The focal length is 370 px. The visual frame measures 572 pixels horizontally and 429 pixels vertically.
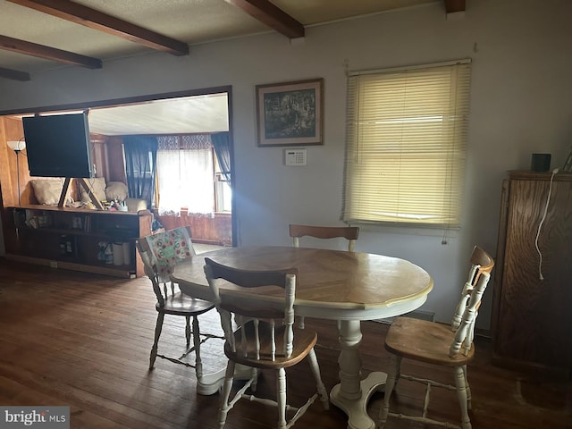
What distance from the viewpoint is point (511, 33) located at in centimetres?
248

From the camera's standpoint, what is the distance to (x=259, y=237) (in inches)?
139

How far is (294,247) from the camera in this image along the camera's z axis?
8.84 ft

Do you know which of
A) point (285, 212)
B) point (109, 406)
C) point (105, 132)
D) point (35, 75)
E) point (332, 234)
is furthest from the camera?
point (105, 132)

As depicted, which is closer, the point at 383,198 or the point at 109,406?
the point at 109,406

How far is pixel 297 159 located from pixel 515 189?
168cm

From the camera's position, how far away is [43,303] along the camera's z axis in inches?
142

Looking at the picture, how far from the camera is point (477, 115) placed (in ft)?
8.58

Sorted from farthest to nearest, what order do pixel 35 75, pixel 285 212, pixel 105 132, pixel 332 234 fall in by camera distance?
pixel 105 132 → pixel 35 75 → pixel 285 212 → pixel 332 234

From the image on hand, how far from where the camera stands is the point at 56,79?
14.8ft

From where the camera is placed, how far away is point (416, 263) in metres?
2.92

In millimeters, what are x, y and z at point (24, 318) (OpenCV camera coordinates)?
(-2329, 928, 3252)

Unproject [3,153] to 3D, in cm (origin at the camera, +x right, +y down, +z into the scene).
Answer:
(-390, -84, 504)

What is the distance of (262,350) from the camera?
1.73 m

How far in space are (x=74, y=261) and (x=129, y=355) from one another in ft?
9.40

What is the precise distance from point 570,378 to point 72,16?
4176 millimetres

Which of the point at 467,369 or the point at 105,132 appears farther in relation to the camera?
the point at 105,132

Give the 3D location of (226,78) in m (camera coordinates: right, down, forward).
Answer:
(-0.56, -1.29, 3.47)

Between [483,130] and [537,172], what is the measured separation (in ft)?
1.77

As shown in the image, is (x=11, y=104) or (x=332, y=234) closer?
(x=332, y=234)

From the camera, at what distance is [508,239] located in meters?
2.30

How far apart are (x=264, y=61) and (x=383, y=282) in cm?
234

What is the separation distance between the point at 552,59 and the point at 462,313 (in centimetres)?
183
